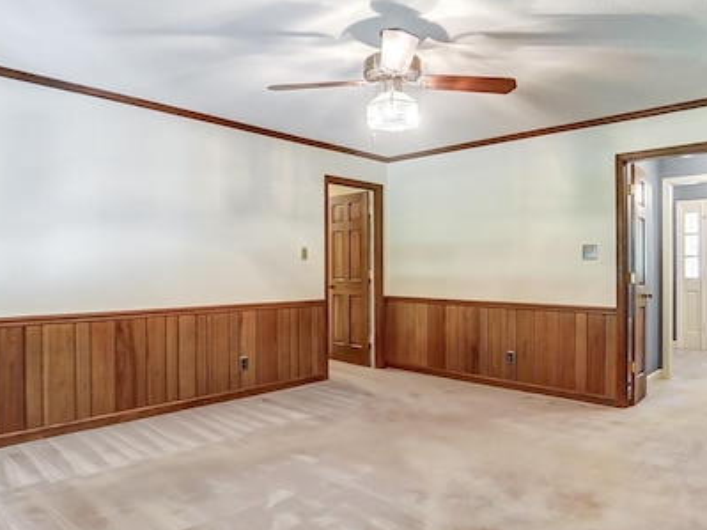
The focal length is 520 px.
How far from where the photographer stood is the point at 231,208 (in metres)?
4.69

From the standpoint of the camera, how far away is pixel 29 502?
2.63 m

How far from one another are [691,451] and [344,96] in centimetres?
334

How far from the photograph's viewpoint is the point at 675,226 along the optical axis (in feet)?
23.5

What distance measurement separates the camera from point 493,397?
457 cm

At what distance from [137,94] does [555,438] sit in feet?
12.8

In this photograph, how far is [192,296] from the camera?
444 cm

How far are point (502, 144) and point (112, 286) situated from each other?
12.1ft

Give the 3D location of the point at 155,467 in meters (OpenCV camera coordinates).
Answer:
(-1.16, 1.19, 3.08)

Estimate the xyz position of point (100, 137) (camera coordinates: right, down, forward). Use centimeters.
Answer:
(-185, -94, 390)

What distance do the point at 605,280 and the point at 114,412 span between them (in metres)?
4.11

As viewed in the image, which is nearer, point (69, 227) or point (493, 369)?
point (69, 227)

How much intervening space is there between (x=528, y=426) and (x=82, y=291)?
11.2ft

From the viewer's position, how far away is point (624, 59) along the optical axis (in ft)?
10.2

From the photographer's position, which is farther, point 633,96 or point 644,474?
point 633,96

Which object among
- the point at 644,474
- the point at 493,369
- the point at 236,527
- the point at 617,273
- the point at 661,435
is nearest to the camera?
the point at 236,527

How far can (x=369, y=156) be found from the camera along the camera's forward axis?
5.85 m

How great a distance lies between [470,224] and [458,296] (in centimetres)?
77

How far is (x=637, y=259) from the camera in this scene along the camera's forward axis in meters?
4.50

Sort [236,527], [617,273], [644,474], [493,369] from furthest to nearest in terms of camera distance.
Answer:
[493,369] → [617,273] → [644,474] → [236,527]

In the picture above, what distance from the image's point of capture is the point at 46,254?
366cm

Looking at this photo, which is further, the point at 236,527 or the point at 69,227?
the point at 69,227

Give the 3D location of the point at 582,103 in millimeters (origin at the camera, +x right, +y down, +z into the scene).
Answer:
(1782, -1251, 3952)
